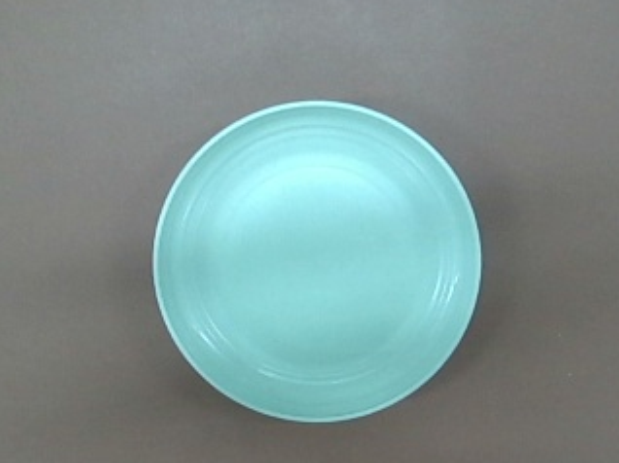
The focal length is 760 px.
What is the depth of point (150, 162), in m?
0.46
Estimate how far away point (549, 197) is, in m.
0.47
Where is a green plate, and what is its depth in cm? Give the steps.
Location: (320, 248)
Edges: (154, 261), (479, 261)
Size in the image = 479 - 154 = 325 px
Real size ≈ 19.6 cm
Distance from the camera = focal length * real size / size in the image = 760 * 19.6 / 325 = 45.8 cm
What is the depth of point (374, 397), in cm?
47.7
